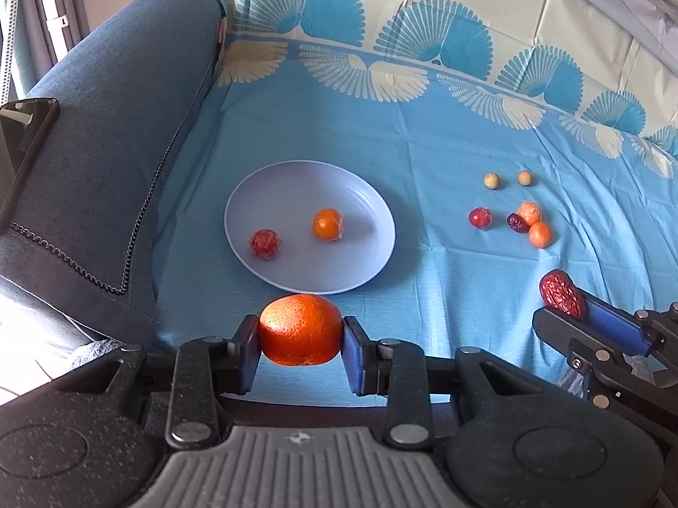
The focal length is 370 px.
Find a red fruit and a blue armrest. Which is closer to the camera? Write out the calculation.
Red fruit: pixel (264, 242), depth ≈ 39.8 cm
Blue armrest: pixel (115, 152), depth ≈ 33.4 cm
Compare the depths: 33.4 < 39.8
Closer to the camera: blue armrest
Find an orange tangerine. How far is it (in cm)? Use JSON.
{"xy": [299, 329], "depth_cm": 12.9}
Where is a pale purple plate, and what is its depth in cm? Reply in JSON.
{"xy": [294, 261], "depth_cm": 41.2}
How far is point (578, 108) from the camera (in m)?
0.735
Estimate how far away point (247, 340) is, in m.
0.115
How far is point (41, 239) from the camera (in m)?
0.239
